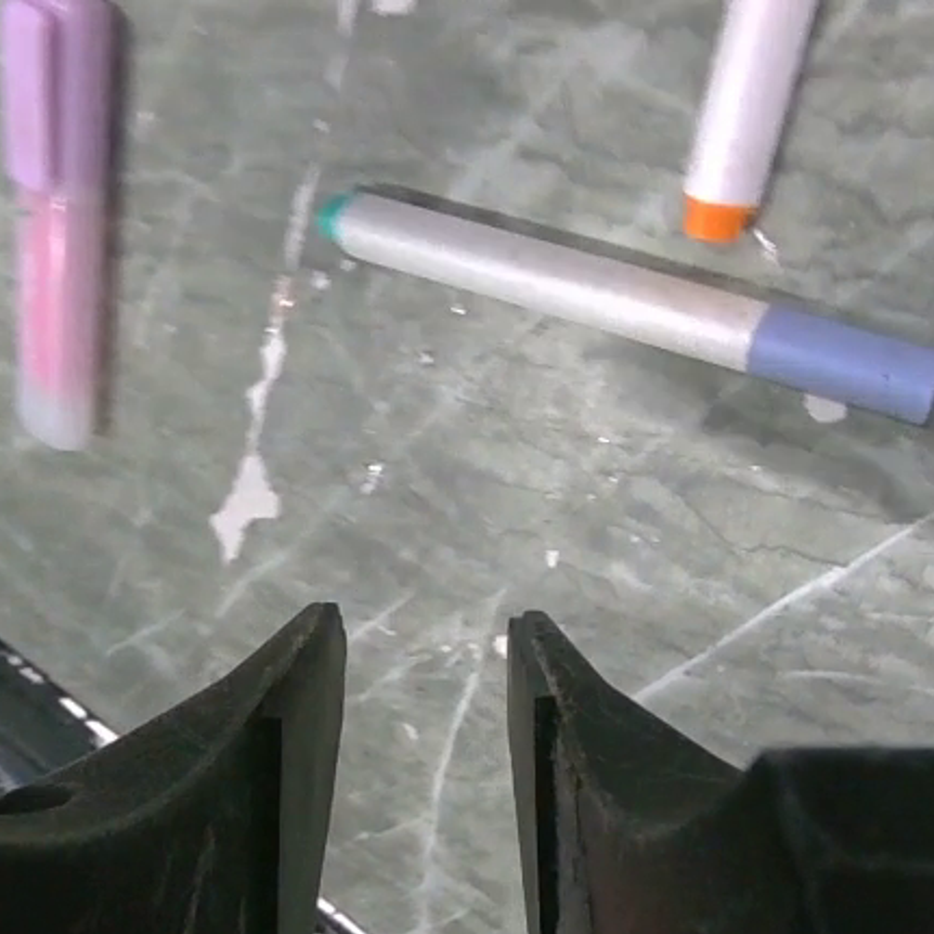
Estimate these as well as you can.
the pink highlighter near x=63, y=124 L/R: left
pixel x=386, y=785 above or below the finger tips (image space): below
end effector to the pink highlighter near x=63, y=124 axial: 0.124 m
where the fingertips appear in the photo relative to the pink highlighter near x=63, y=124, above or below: below
